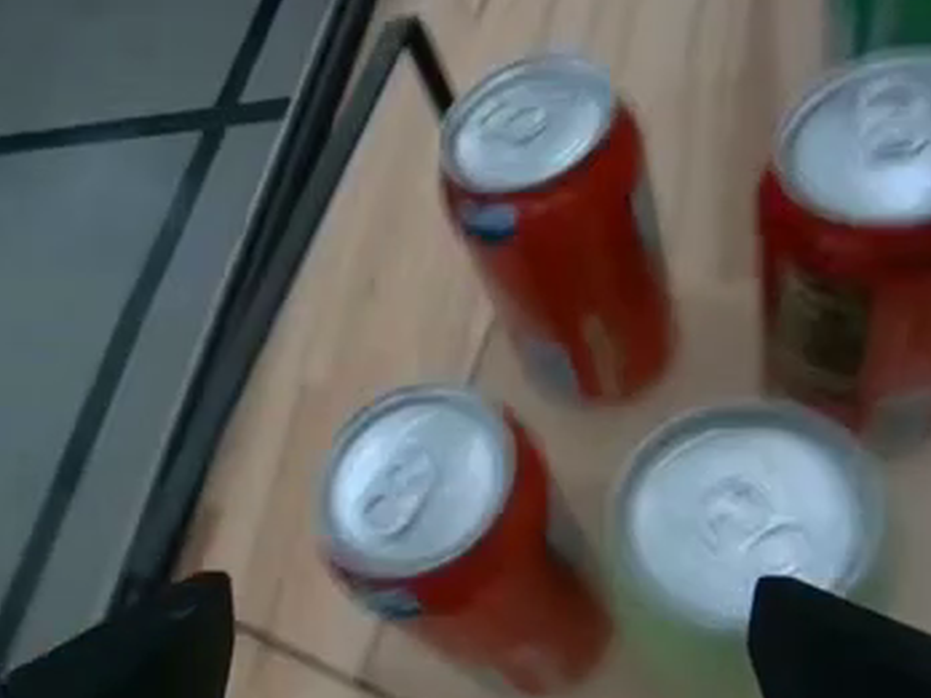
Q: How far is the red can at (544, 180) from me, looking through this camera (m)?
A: approx. 0.248 meters
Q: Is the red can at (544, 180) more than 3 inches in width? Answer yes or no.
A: no
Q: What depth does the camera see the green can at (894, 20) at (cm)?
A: approx. 38.8 centimeters
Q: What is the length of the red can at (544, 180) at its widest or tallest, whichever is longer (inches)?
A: approx. 4.8 inches
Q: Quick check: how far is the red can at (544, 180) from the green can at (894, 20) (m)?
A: approx. 0.257 meters
